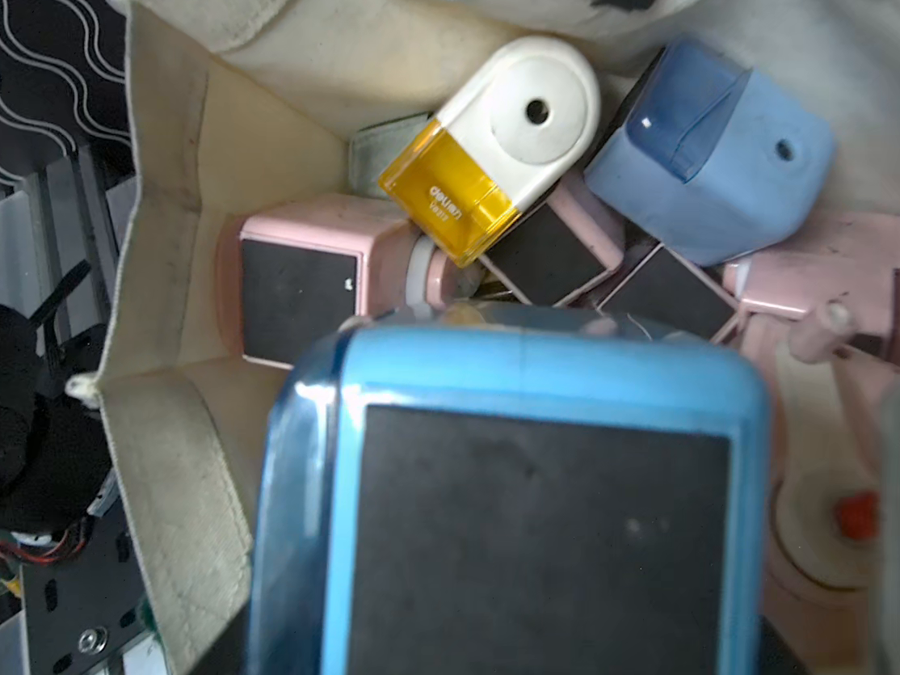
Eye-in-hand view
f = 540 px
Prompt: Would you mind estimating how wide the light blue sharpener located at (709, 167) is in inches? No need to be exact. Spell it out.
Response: three inches

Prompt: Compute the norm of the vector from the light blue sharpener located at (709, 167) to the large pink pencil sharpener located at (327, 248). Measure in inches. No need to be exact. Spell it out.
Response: six inches

